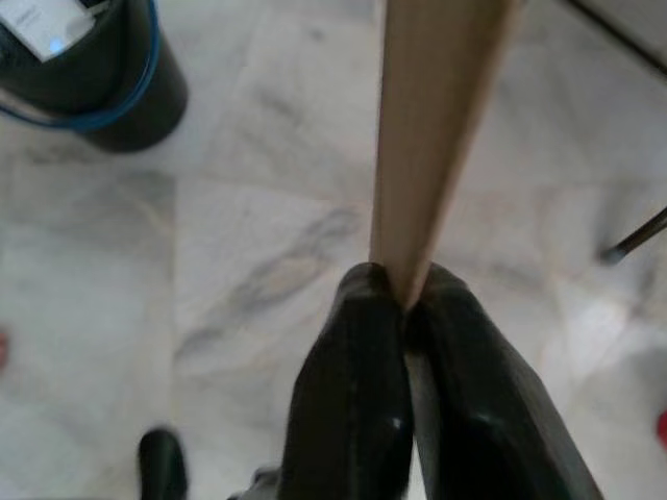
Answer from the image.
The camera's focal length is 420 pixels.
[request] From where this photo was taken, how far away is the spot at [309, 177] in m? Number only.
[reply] 0.764
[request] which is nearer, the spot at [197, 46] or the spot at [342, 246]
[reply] spot at [342, 246]
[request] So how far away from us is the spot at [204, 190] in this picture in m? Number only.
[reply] 0.784
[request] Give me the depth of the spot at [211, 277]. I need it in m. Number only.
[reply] 0.732
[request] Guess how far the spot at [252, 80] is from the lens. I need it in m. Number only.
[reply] 0.826
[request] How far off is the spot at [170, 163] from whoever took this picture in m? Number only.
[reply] 0.812
